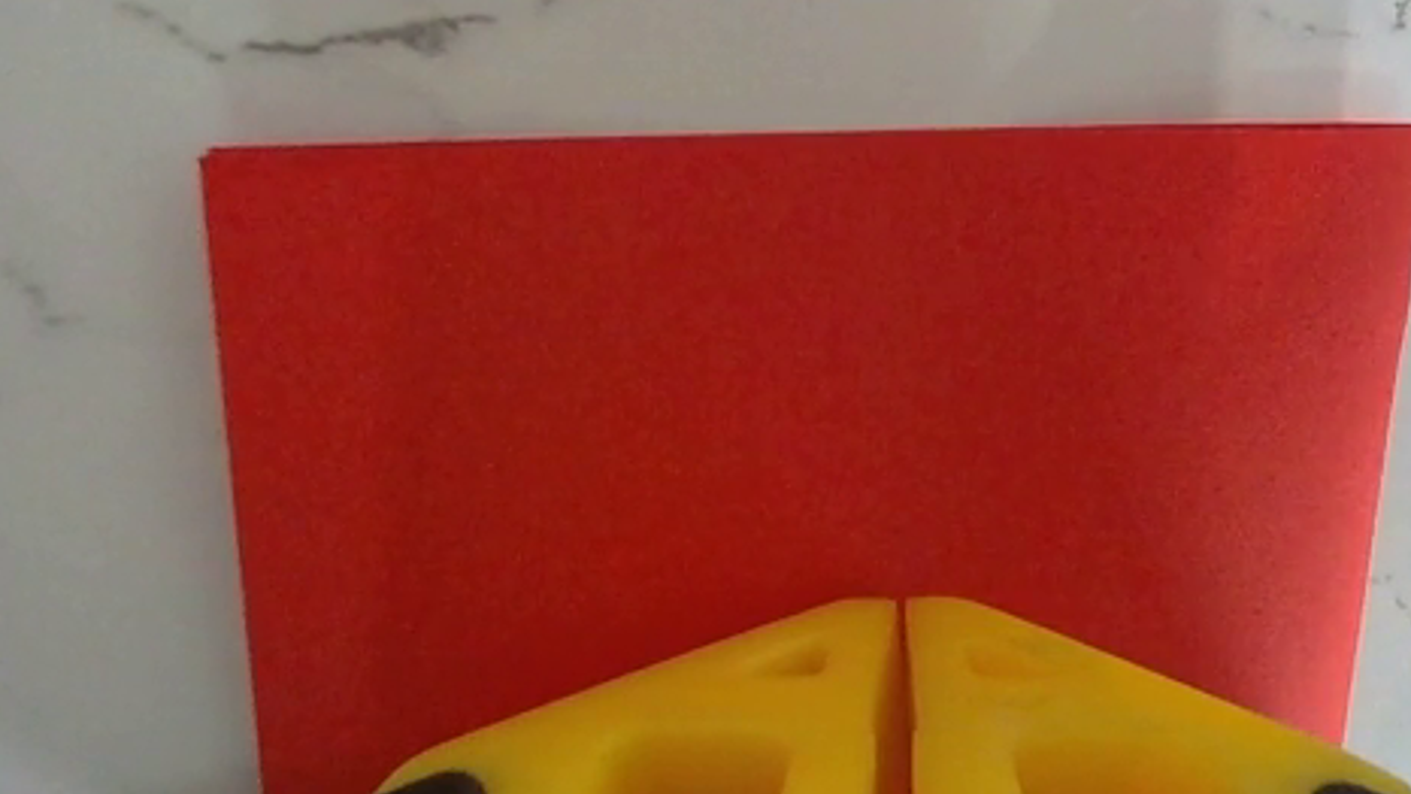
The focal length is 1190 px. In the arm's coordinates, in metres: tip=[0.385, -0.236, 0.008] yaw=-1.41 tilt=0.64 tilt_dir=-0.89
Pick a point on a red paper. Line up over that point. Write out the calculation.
Red paper: at (588, 407)
Where the gripper would land: (895, 658)
Offset right in the image ≈ -0.024 m
Offset up in the image ≈ 0.026 m
Image right, in the arm's axes = (cos(yaw), sin(yaw)) = (cos(-1.41), sin(-1.41)) = (0.160, -0.987)
Image up, in the arm's axes = (-sin(yaw), cos(yaw)) = (0.987, 0.160)
Move = offset right · image right + offset up · image up = -0.024 · (0.160, -0.987) + 0.026 · (0.987, 0.160) = (0.022, 0.028) m
Goal = tip + move = (0.385, -0.236) + (0.022, 0.028) = (0.407, -0.208) m
Distance to move = √(0.022² + 0.028²) = 0.036 m
Lined up before the move (within 0.02 m)? 0.036 ≥ 0.02, so no
